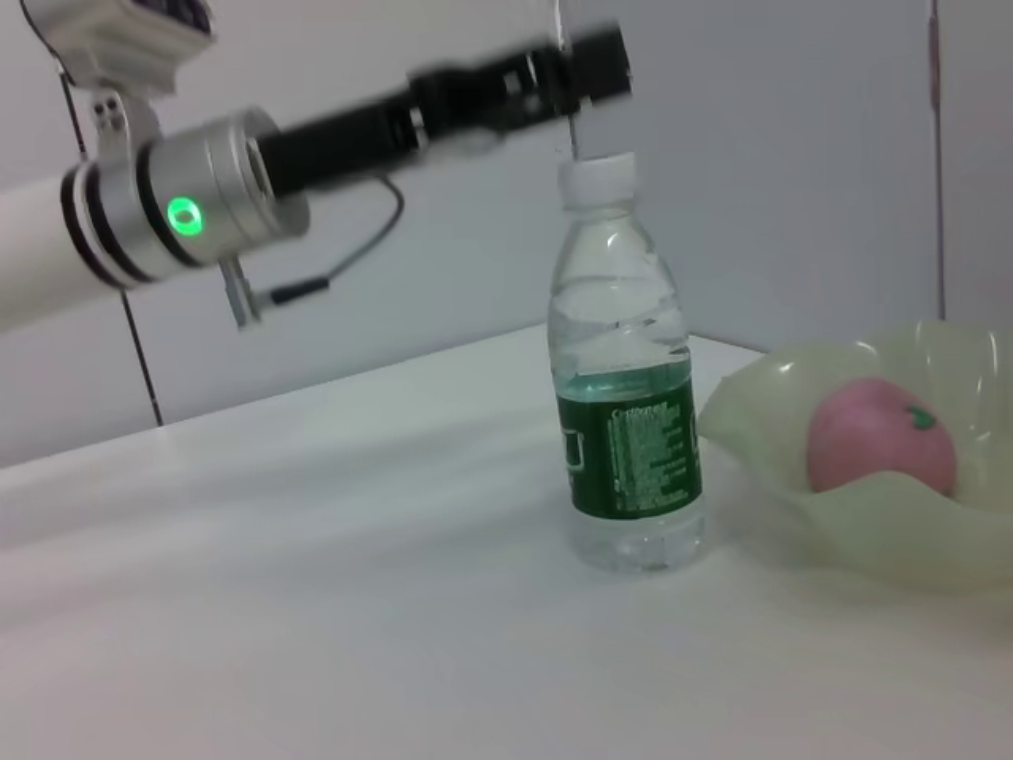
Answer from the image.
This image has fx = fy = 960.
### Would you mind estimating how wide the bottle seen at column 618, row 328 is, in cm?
5.7 centimetres.

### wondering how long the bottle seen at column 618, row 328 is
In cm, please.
17.6 centimetres.

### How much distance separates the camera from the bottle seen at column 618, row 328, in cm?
37.9 centimetres.

